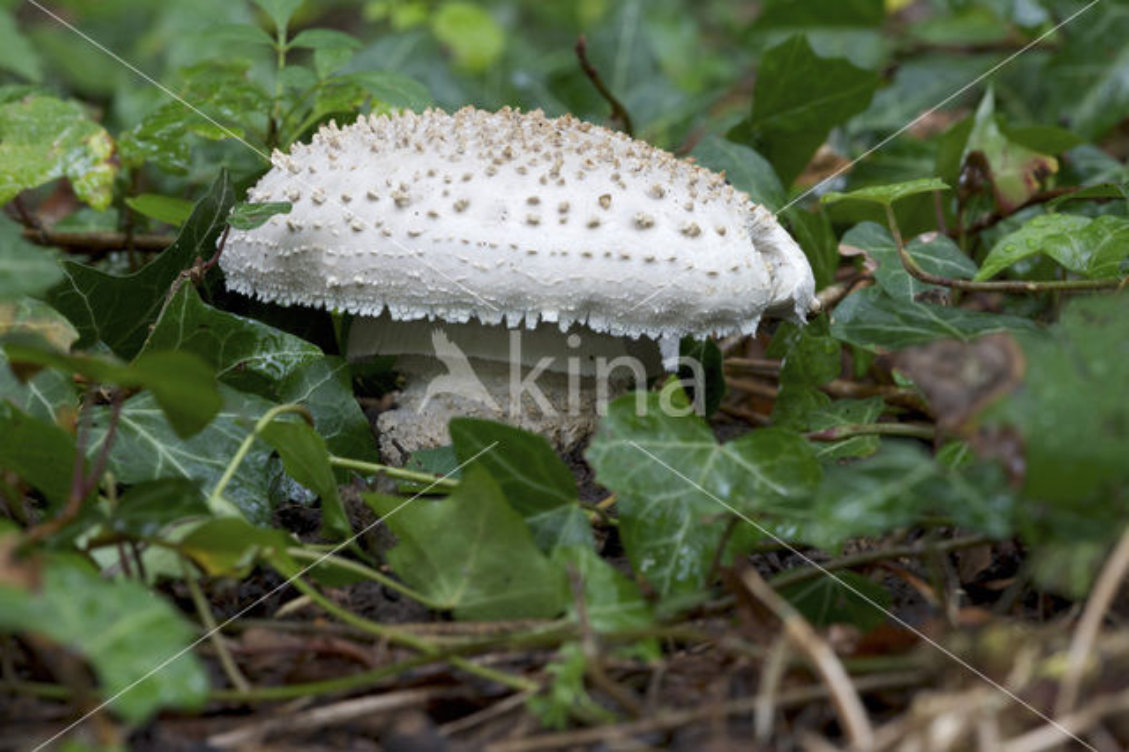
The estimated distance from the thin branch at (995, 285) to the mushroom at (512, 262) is 11.4 centimetres.
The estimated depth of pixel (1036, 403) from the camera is 23.9 centimetres.
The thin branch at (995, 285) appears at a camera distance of 35.2 centimetres.
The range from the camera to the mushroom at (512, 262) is 31.6 centimetres.
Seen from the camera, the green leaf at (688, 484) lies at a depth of 28.9 centimetres.
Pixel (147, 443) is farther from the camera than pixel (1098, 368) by 6.2 centimetres.
